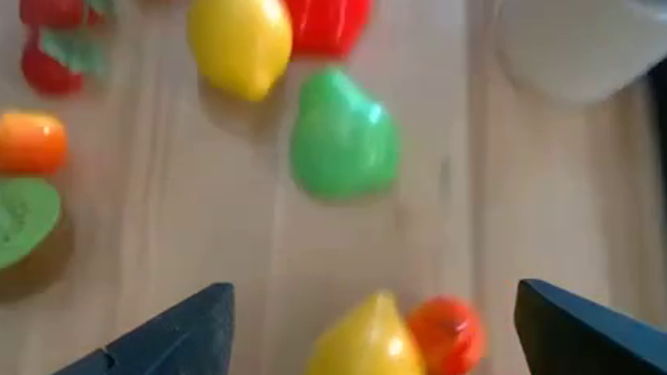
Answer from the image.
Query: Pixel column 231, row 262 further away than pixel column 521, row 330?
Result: yep
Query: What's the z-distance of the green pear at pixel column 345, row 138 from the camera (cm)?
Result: 21.9
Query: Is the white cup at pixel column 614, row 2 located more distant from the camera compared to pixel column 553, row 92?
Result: nope
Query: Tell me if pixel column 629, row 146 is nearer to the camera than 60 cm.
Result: yep
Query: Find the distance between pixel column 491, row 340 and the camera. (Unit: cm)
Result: 21.8
